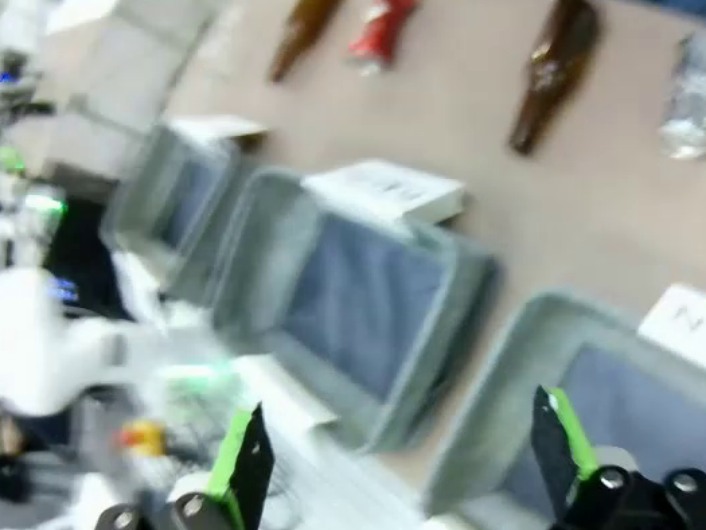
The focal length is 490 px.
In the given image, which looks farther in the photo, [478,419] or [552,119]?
[552,119]

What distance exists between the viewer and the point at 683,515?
0.080m

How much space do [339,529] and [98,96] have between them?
1.748 meters

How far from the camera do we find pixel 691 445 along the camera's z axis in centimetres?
31.7

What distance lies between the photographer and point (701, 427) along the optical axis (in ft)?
1.040

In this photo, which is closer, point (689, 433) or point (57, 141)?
point (689, 433)

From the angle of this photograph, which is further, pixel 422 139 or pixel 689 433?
pixel 422 139

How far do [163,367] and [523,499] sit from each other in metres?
0.659

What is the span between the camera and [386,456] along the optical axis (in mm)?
495

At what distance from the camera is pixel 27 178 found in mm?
1531

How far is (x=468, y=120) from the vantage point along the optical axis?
521mm

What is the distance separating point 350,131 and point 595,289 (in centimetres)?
36.4

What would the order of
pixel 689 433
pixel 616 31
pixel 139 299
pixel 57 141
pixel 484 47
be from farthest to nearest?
pixel 57 141 → pixel 139 299 → pixel 484 47 → pixel 616 31 → pixel 689 433

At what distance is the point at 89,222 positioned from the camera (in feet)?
5.228

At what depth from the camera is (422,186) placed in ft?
1.568

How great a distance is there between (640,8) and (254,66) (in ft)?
1.962

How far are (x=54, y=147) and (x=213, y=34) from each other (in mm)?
1049

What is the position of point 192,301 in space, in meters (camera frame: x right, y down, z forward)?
(-0.207, 0.046, 0.611)

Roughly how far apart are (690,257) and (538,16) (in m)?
0.324

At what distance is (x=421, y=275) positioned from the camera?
1.673ft

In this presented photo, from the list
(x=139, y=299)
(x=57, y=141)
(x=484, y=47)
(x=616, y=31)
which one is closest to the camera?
(x=616, y=31)

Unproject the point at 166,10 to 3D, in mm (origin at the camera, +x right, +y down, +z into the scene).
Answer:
(-782, -1061, 1750)

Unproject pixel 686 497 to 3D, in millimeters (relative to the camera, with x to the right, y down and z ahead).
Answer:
(76, 52, 85)
